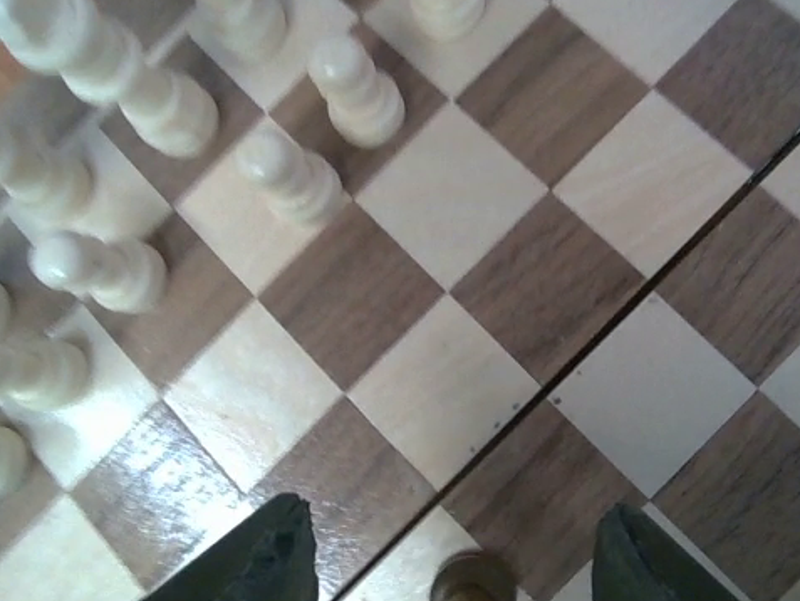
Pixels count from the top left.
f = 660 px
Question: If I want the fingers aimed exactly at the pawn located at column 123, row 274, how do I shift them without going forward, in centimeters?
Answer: 7.1 to the left and 1.4 up

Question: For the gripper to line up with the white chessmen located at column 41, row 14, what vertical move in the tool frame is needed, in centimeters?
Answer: 6.6 up

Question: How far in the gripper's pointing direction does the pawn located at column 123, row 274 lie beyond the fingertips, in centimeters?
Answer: 5.3

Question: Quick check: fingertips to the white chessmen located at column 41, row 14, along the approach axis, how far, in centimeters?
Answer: 4.1

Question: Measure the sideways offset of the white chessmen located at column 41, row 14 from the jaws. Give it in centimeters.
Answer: 6.7 to the left

